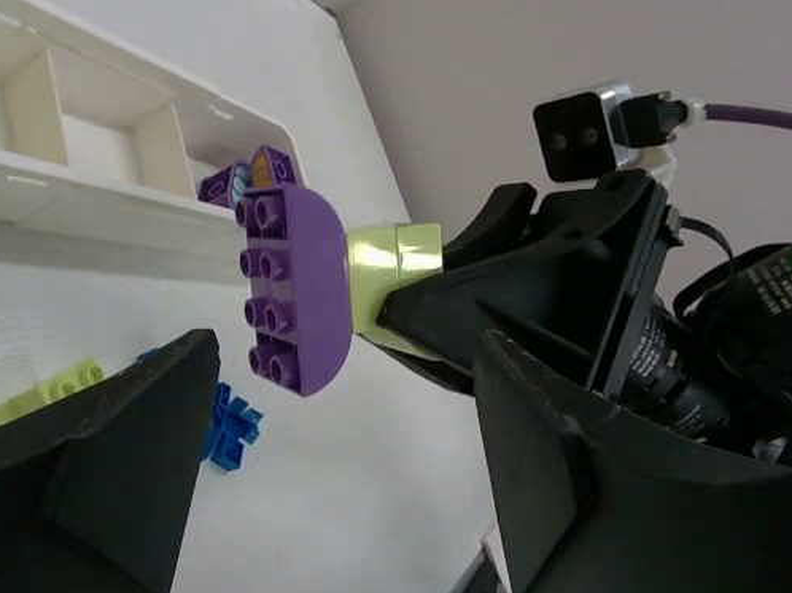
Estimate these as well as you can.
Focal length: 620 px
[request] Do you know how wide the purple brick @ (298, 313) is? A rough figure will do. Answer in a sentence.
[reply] The real-world width of the purple brick @ (298, 313) is close to 0.03 m.
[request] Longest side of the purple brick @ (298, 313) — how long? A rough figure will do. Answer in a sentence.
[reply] The physical length of the purple brick @ (298, 313) comes to roughly 0.06 m.
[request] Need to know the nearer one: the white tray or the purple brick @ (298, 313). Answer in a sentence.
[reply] The white tray and the purple brick @ (298, 313) differ in depth, and the closer of them is the purple brick.
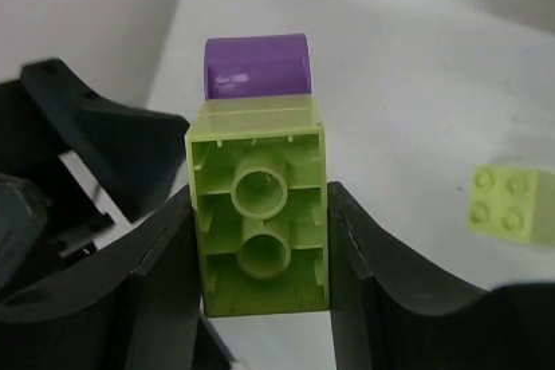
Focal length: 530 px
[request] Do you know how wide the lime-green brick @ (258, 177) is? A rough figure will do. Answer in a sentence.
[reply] The real-world width of the lime-green brick @ (258, 177) is close to 0.03 m.
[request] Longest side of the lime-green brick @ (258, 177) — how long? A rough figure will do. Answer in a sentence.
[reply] The physical length of the lime-green brick @ (258, 177) comes to roughly 0.06 m.
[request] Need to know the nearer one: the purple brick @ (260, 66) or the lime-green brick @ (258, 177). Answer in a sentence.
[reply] The purple brick @ (260, 66) and the lime-green brick @ (258, 177) differ in depth, and the closer of them is the lime-green brick.
